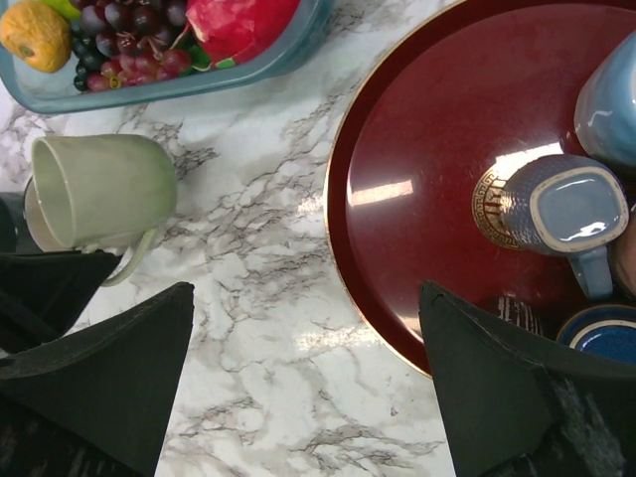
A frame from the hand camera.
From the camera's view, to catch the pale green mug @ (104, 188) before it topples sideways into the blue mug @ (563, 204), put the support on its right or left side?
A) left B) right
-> B
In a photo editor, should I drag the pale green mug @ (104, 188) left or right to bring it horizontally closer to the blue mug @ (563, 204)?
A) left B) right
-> B
